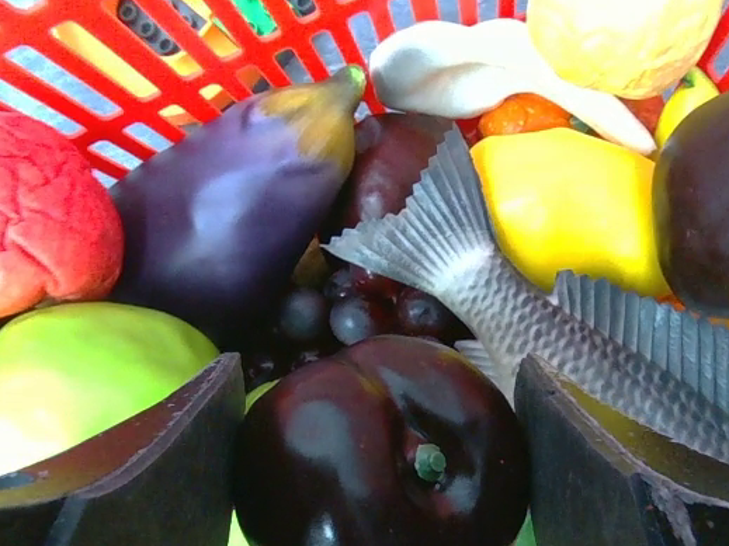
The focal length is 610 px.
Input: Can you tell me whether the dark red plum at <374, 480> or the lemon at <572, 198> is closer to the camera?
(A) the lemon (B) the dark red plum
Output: (B)
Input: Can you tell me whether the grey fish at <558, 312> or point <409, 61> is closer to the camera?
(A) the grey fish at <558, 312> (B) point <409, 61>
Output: (A)
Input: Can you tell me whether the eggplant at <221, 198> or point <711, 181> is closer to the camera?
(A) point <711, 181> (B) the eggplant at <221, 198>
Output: (A)
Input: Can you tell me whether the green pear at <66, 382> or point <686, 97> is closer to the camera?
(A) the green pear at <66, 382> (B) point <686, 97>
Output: (A)
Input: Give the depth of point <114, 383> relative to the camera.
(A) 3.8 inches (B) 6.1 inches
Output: (B)
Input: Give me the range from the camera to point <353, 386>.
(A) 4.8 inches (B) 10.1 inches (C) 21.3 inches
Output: (A)
